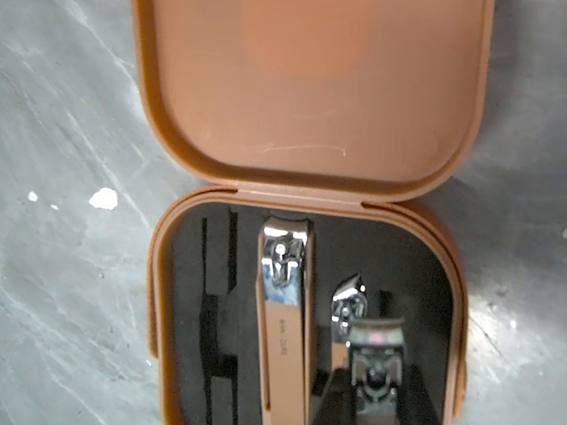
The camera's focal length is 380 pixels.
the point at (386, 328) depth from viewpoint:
86mm
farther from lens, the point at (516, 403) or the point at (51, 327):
The point at (51, 327)
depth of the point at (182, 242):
144mm
